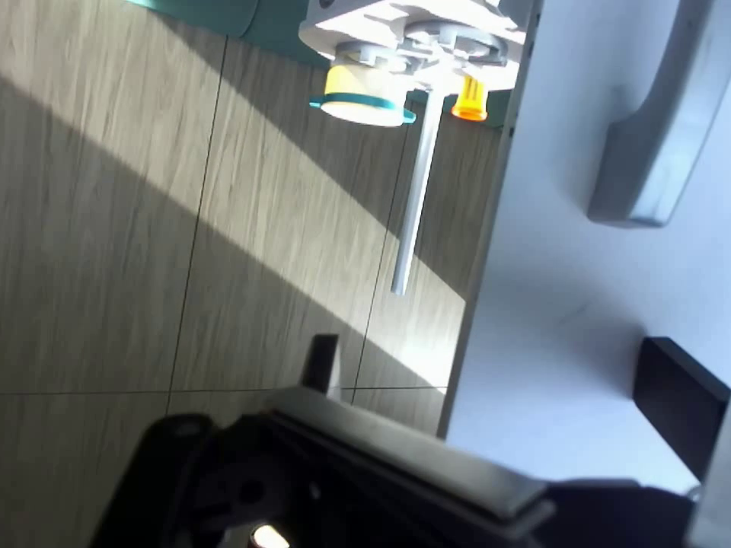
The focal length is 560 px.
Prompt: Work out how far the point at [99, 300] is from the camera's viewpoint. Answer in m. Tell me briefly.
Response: Looking through the camera, the point at [99, 300] is about 2.19m away.

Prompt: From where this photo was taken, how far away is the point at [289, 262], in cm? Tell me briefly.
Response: From the lens, the point at [289, 262] is about 245cm away.

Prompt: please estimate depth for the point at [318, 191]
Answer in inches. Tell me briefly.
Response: From where the picture was taken, the point at [318, 191] is about 95in away.

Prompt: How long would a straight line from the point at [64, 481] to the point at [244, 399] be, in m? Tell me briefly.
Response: Between the point at [64, 481] and the point at [244, 399], the distance is 0.76m.

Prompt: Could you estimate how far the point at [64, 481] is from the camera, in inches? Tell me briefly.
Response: The point at [64, 481] has a depth from the camera of 91in.

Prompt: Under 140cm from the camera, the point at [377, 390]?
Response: No

